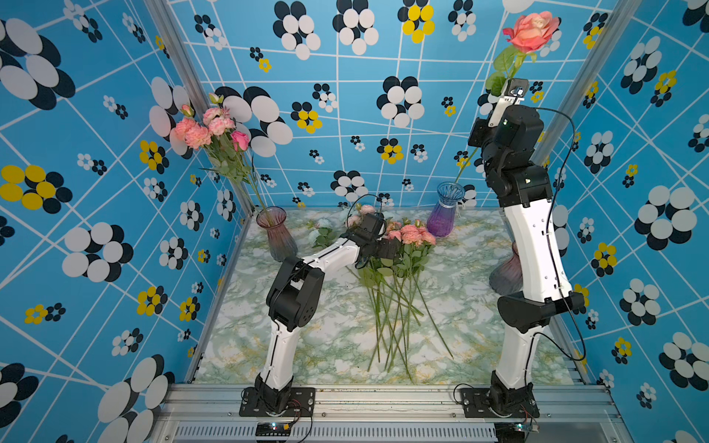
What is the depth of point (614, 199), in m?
0.750
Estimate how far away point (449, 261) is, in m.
1.054
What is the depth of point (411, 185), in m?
1.176
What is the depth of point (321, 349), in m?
0.847
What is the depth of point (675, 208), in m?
0.602
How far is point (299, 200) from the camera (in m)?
1.244
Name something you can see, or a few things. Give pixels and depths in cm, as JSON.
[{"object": "pink grey ribbed glass vase", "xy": [283, 249], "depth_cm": 99.2}, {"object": "magenta pink rose stem", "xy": [240, 140], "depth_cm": 79.8}, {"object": "large pink carnation stem", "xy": [192, 134], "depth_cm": 74.5}, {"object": "purple blue ribbed glass vase", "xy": [442, 213], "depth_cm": 103.5}, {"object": "aluminium front frame rail", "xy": [204, 414], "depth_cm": 74.6}]
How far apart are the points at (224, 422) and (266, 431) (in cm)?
11.6
